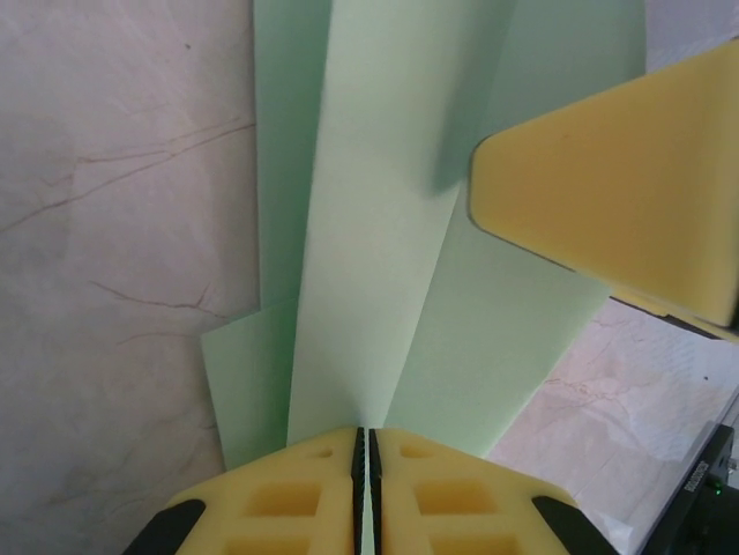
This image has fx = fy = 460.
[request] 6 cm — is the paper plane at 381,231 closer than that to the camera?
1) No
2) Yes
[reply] 1) No
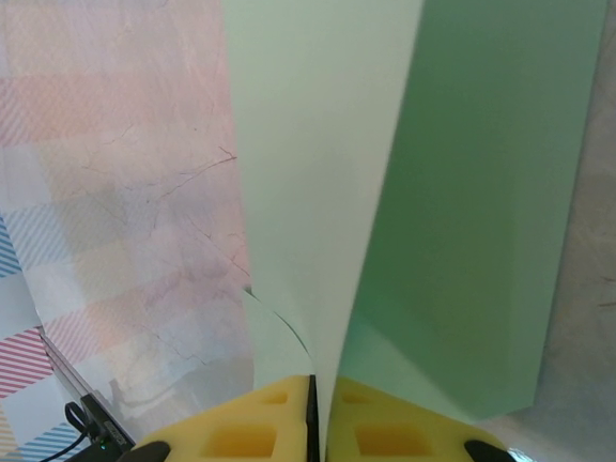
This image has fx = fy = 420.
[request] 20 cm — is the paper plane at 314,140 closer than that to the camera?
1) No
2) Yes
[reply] 2) Yes
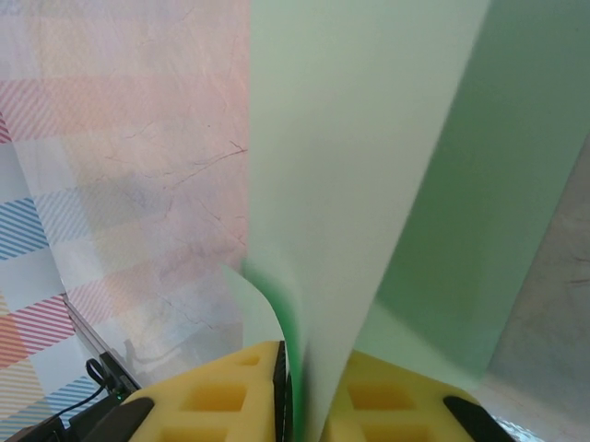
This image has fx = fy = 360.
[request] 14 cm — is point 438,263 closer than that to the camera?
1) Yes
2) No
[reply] 1) Yes
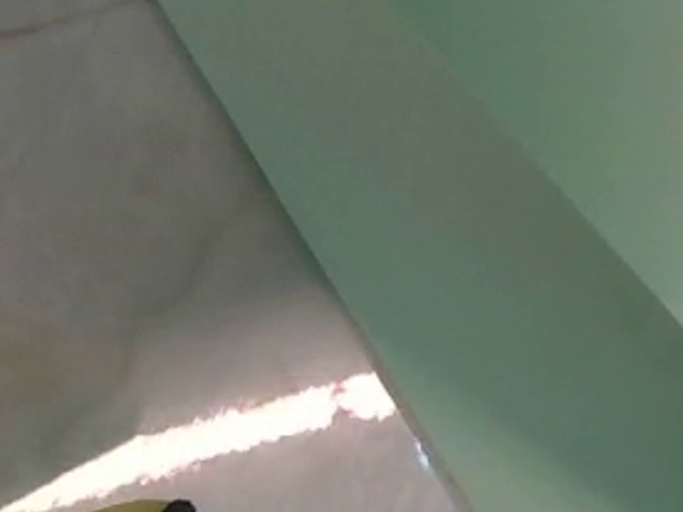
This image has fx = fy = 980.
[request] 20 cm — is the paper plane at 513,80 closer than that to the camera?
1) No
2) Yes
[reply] 2) Yes
